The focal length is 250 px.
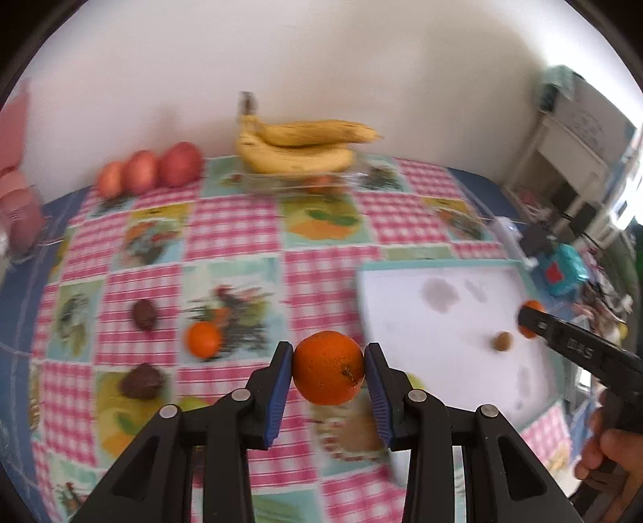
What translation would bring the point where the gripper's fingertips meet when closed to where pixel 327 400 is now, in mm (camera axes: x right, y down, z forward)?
(1, 24, -17)

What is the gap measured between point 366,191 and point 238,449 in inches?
15.80

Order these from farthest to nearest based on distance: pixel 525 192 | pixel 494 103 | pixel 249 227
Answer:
pixel 525 192 > pixel 494 103 > pixel 249 227

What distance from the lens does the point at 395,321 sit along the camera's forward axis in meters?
0.27

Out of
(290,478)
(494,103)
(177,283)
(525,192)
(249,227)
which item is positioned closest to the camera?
(290,478)

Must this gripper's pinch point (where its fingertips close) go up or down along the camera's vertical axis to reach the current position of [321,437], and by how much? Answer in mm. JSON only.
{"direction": "down", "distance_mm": 108}

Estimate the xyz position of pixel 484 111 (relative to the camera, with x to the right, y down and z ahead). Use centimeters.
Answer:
(36.4, -39.4, 37.5)

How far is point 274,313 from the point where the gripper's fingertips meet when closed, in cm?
13.6

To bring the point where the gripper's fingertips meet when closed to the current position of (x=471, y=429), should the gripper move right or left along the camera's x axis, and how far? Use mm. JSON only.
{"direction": "right", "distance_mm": 47}

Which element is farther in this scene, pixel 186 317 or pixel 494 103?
pixel 494 103

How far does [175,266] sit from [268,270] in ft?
0.39

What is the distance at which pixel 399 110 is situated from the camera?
38.4 centimetres

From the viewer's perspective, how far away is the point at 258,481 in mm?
164

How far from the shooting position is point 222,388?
20.6 cm

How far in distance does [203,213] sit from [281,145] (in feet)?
0.48

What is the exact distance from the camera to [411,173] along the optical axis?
44.4 centimetres

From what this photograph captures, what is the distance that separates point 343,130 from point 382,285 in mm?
231

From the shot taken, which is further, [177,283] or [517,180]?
[517,180]

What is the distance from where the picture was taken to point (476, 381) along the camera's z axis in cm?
23.7

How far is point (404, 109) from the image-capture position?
382 millimetres

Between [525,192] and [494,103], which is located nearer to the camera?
[494,103]

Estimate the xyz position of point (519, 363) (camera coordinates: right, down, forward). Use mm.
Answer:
(272, 112, 254)

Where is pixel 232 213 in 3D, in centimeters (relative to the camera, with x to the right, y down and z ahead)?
(-13.0, -9.8, 31.8)

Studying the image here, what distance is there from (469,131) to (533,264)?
33.4cm

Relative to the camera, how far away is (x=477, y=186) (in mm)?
484

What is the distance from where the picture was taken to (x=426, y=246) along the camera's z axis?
32.9 cm

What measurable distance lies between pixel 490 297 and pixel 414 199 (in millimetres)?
211
